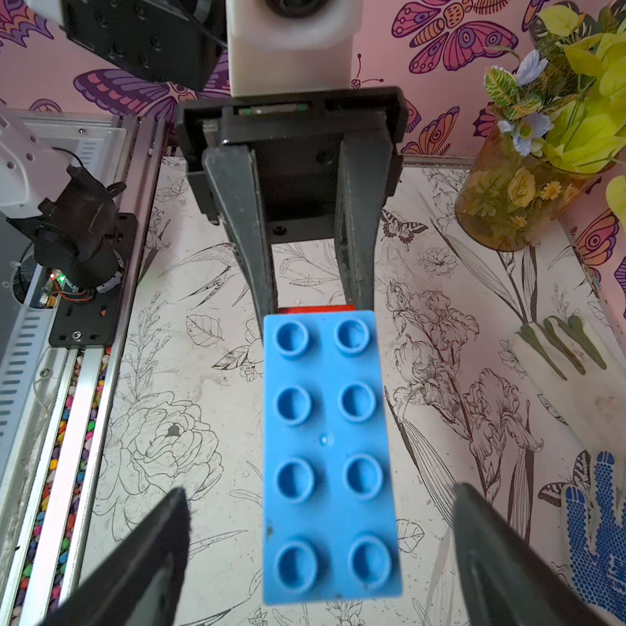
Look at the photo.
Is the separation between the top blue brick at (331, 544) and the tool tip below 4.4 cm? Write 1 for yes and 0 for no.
1
